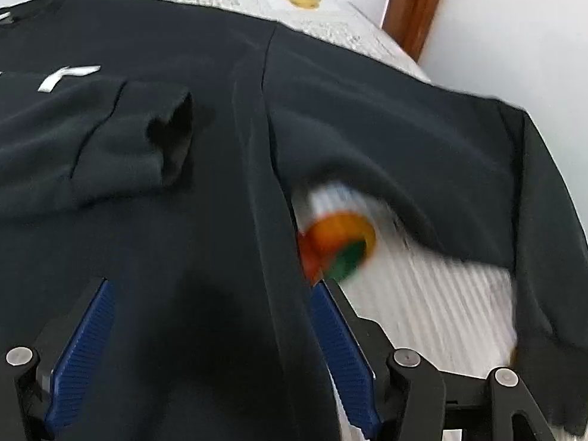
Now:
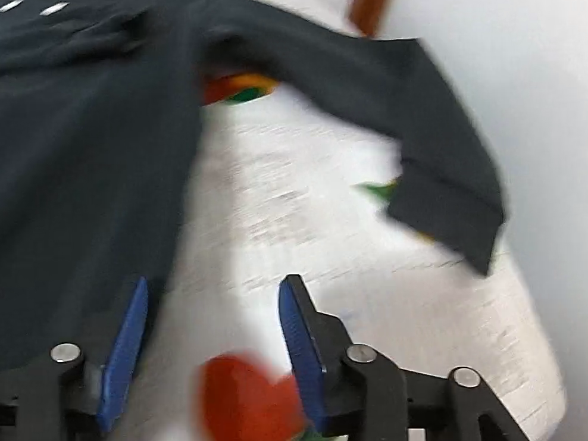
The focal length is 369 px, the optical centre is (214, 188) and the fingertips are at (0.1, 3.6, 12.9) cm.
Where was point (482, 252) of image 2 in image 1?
[581, 416]
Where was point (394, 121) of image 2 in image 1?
[512, 257]
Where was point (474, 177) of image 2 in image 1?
[584, 324]
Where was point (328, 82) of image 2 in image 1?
[435, 198]
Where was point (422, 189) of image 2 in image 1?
[537, 359]
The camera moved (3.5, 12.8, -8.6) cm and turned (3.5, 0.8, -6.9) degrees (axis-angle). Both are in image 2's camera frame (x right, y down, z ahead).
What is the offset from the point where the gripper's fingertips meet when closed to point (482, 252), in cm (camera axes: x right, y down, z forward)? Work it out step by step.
Match in image 1: (581, 416)
Lens distortion: too large to triangulate
Depth ≈ 20.3 cm
Right of the camera ≈ 18.6 cm
Down from the camera ≈ 4.4 cm
From the fingertips = (right, down, depth) − fingertips = (18.6, 4.4, 20.3) − (0.1, 3.6, 12.9) = (18.5, 0.8, 7.4) cm
Is that point where the fingertips would close? no
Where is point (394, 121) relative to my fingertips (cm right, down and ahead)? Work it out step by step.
Match in image 1: (512, 257)
Lens distortion: too large to triangulate
Depth ≈ 29.4 cm
Right of the camera ≈ 15.9 cm
Down from the camera ≈ -6.0 cm
From the fingertips = (right, down, depth) − fingertips = (15.9, -6.0, 29.4) − (0.1, 3.6, 12.9) = (15.8, -9.6, 16.5) cm
Is that point where the fingertips would close? no
